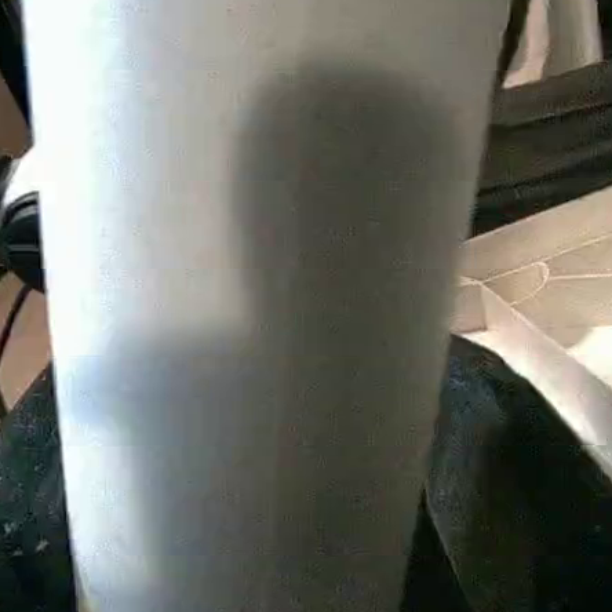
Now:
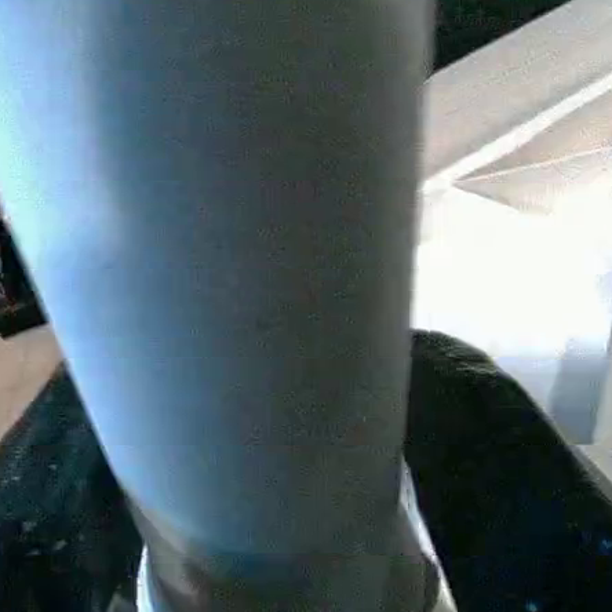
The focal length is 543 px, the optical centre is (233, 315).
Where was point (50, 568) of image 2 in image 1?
on the gripper
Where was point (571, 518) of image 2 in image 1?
on the gripper
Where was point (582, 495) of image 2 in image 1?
on the gripper
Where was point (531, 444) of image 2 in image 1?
on the gripper
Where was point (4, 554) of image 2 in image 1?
on the gripper
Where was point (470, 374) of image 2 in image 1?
on the gripper
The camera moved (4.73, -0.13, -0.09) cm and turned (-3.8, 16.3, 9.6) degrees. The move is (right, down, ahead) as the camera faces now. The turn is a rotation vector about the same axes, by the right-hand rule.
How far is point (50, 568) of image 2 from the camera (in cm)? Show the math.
Same point in image 1: it moves with the camera, so can't triangulate
Depth by eye ≈ 6.1 cm
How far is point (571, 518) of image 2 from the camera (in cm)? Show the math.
Same point in image 1: it moves with the camera, so can't triangulate
Depth by eye ≈ 6.1 cm
